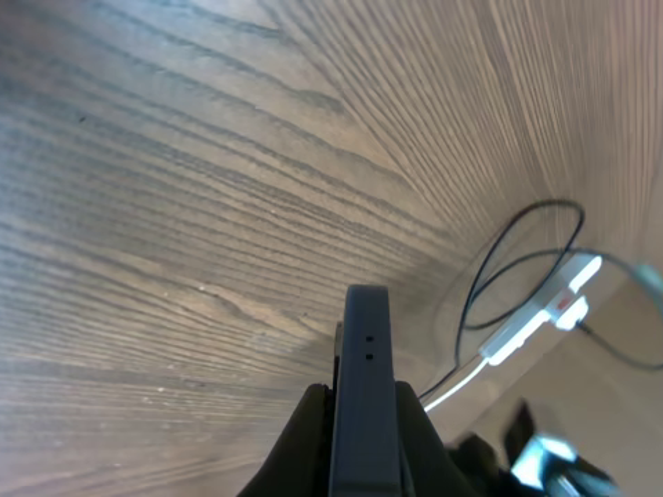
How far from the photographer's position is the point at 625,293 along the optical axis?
0.938 m

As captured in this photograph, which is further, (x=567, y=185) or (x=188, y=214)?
(x=567, y=185)

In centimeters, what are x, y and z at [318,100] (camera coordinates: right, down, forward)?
(-0.6, -7.1, 21.4)

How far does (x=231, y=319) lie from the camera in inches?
11.18

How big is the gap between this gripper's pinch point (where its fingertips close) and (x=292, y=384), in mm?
307

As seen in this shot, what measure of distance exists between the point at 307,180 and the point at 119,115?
3.93 inches

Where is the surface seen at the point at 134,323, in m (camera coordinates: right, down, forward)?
(-0.105, 0.040, 0.242)

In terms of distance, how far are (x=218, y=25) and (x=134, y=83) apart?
0.038m

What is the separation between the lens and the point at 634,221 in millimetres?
676

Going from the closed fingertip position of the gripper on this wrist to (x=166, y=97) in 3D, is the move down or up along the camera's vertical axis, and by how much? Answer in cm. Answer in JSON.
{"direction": "up", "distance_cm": 9.2}

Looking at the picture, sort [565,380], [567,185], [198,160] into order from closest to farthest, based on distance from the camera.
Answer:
1. [198,160]
2. [567,185]
3. [565,380]

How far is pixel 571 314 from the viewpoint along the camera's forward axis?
1.914 ft

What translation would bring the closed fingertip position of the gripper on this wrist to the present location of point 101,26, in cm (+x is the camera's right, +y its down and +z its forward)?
(-7.7, -10.7, 5.3)

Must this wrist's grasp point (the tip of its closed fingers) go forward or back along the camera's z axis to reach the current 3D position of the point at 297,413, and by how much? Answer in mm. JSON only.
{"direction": "back", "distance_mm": 18}

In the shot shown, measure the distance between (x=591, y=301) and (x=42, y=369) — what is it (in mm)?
936

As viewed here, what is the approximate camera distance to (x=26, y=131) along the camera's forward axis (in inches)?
6.16

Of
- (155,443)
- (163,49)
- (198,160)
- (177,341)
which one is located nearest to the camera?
(163,49)

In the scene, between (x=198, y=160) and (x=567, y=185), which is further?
(x=567, y=185)

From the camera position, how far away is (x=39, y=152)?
0.534ft

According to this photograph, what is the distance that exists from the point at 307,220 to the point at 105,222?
0.108 meters

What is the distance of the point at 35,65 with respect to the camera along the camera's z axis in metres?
0.146

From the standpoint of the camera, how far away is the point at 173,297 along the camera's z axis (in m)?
0.245

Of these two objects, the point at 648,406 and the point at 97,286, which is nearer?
the point at 97,286

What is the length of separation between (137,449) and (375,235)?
227 millimetres

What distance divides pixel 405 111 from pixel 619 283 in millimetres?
878

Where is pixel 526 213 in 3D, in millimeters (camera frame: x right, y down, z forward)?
(190, -34, 430)

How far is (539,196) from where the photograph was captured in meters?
0.422
